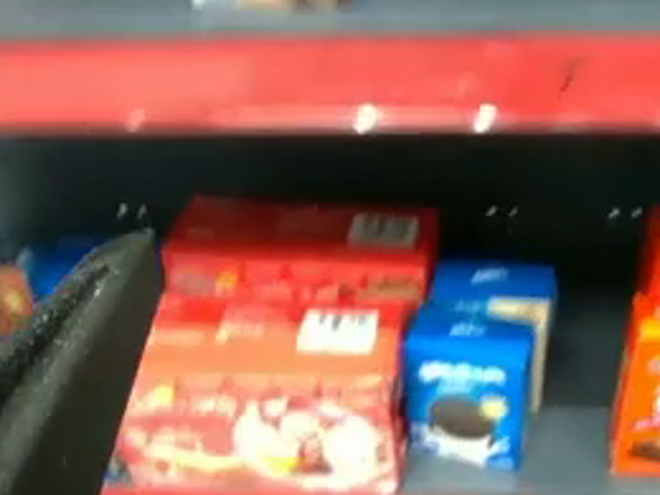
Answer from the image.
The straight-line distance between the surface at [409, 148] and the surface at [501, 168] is 0.09 meters.
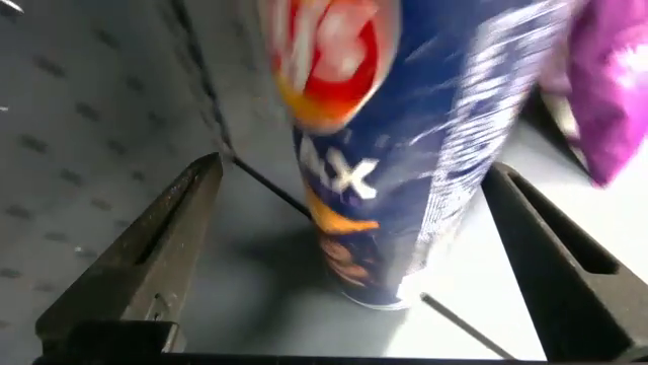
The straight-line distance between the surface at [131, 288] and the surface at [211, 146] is 0.16 meters.
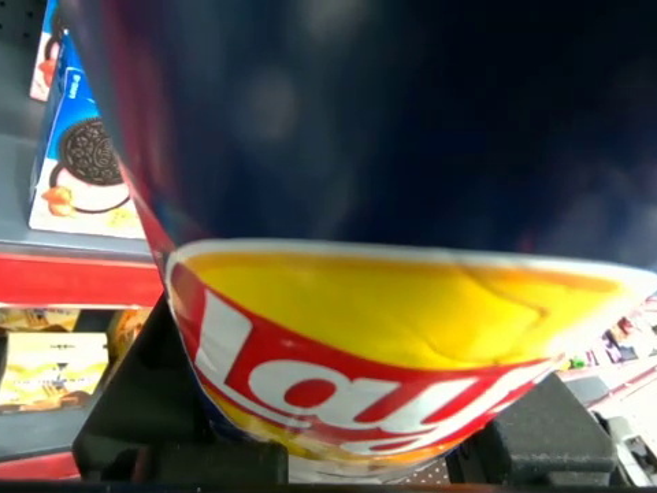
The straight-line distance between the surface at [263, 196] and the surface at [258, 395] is 0.03 meters.
